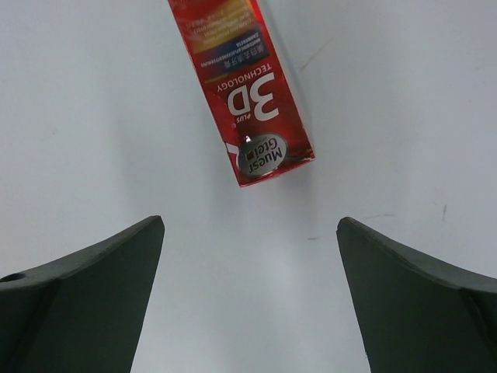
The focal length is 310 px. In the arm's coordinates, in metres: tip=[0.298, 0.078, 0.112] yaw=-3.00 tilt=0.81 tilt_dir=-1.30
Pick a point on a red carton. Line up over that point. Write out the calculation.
Red carton: pixel (245, 86)
Spot straight below the gripper: (268, 197)
Gap right in the picture ≈ -0.012 m
Gap up in the picture ≈ 0.079 m
Picture right, in the arm's axes = (cos(yaw), sin(yaw)) = (cos(-3.00), sin(-3.00)) = (-0.990, -0.141)
Picture up, in the arm's axes = (-sin(yaw), cos(yaw)) = (0.141, -0.990)
Move = gap right × picture right + gap up × picture up = -0.012 × (-0.990, -0.141) + 0.079 × (0.141, -0.990) = (0.023, -0.077) m
Target = tip + move = (0.298, 0.078) + (0.023, -0.077) = (0.321, 0.001) m
Length of the move = √(0.023² + (-0.077)²) = 0.080 m
Lined up to begin with (within 0.02 m)? 0.080 ≥ 0.02, so no
